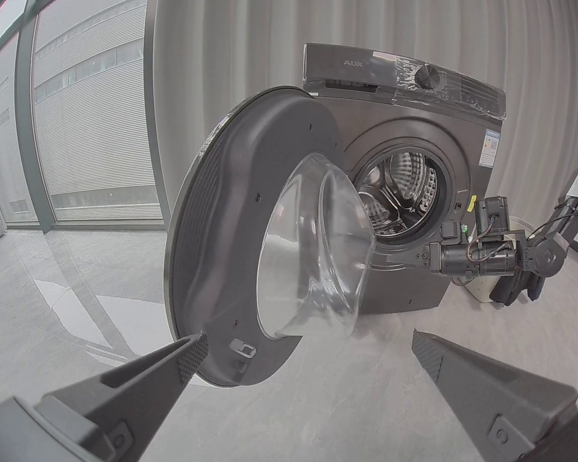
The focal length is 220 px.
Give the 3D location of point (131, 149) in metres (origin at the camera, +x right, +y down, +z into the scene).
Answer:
(-1.013, -0.510, 1.157)

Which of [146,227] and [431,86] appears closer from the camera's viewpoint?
[431,86]

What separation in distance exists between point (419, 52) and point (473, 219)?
0.844 meters

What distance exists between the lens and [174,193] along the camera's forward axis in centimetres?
108.8

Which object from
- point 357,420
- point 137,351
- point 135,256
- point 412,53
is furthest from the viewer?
point 135,256

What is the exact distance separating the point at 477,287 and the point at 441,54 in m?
1.200

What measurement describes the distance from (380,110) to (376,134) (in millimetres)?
61

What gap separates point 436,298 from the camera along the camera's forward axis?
737 millimetres

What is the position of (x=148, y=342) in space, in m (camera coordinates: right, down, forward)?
(-0.516, 0.403, 0.659)

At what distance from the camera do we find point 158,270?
1.036 meters

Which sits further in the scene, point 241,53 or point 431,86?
point 241,53

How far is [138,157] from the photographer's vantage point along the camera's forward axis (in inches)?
46.74

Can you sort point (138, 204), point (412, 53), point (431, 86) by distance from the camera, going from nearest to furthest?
point (431, 86), point (412, 53), point (138, 204)

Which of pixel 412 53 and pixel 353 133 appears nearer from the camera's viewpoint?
pixel 353 133

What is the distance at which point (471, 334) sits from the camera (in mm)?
634

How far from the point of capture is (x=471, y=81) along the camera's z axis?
37.7 centimetres

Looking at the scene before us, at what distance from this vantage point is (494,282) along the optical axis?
2.273ft

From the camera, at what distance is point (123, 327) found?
69.8 centimetres

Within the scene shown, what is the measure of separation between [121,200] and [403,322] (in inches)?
74.81

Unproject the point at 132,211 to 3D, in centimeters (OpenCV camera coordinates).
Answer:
(-117.2, -14.3, 142.4)

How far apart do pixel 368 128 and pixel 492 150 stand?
413mm

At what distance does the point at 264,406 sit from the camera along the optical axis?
1.648ft

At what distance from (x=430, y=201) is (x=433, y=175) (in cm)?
10.5
